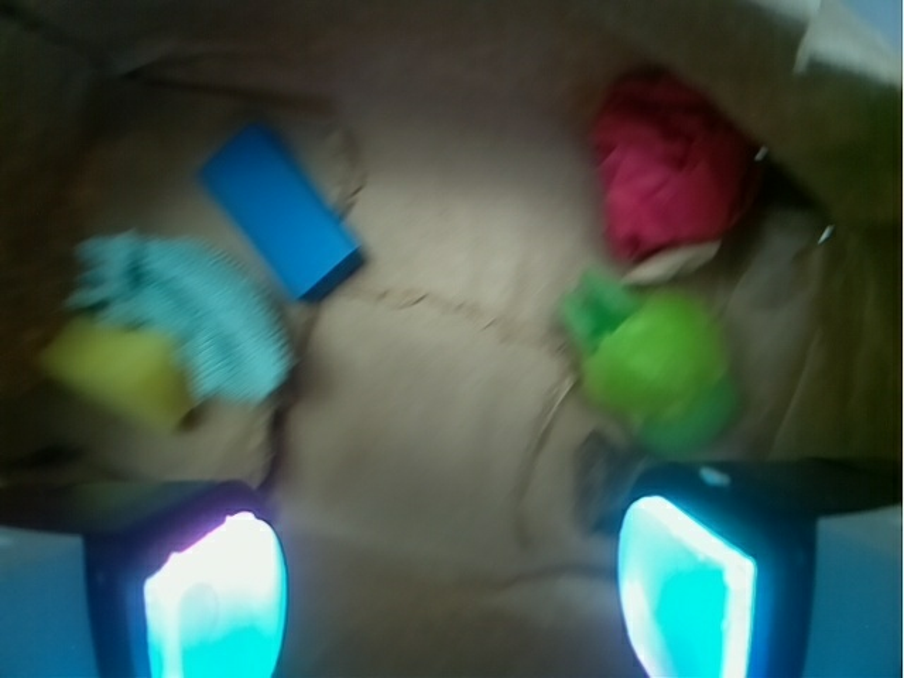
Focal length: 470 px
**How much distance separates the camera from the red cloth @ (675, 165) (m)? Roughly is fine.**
0.14 metres.

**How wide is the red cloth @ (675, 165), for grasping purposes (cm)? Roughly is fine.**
5 centimetres.

